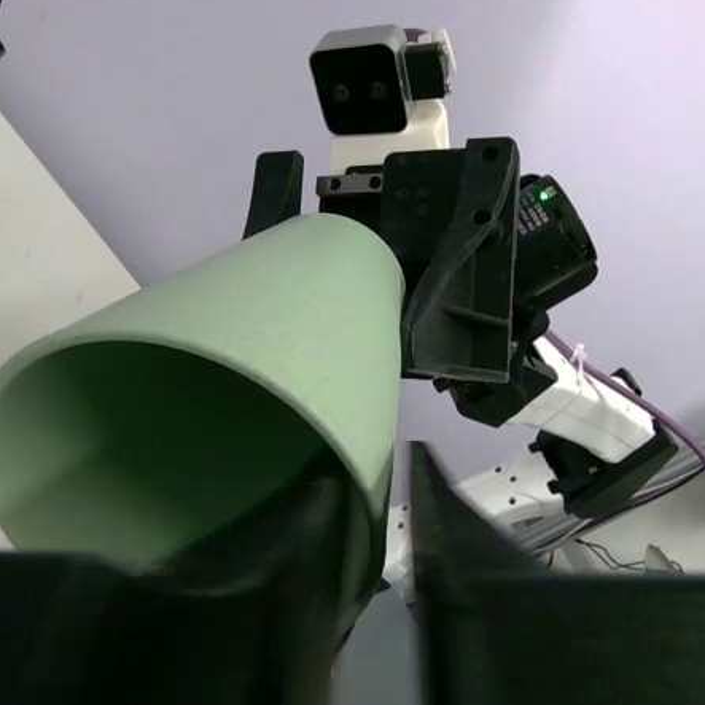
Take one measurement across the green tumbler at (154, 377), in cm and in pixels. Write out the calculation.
Real size ≈ 7.7 cm
Edge pixels: (19, 351), (396, 425)
Size in pixels = √((396 − 19)² + (425 − 351)²) = 384 px
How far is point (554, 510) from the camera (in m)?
0.588
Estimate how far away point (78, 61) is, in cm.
77.4
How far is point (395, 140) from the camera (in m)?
0.299
